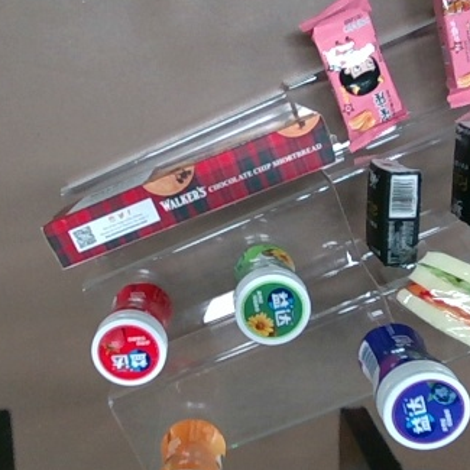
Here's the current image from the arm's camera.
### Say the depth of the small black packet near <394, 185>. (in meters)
0.403

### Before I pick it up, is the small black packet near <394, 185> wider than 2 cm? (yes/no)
Yes

